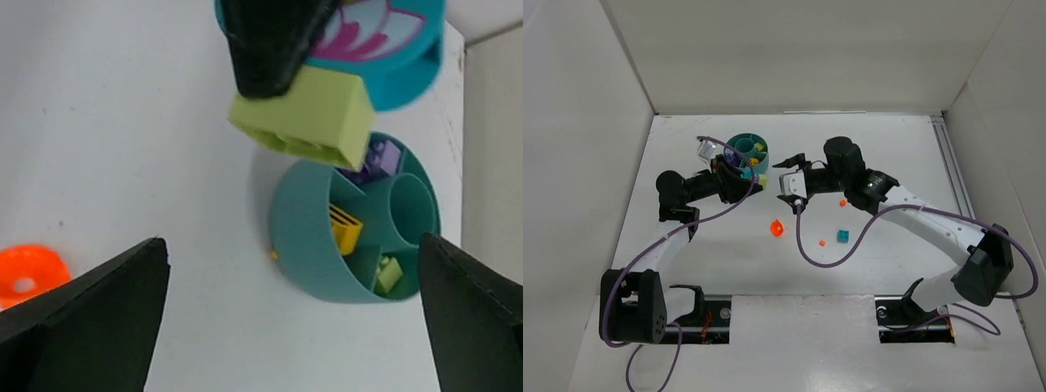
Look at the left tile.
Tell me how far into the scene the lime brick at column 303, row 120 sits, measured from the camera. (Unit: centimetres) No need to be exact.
about 12 cm

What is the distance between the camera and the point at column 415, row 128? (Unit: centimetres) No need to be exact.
about 64 cm

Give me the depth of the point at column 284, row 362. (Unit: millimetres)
about 456 mm

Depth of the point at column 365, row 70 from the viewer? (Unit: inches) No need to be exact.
about 5 in

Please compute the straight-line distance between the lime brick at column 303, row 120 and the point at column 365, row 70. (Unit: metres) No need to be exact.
about 0.02 m

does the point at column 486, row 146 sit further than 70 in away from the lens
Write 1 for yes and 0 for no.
0

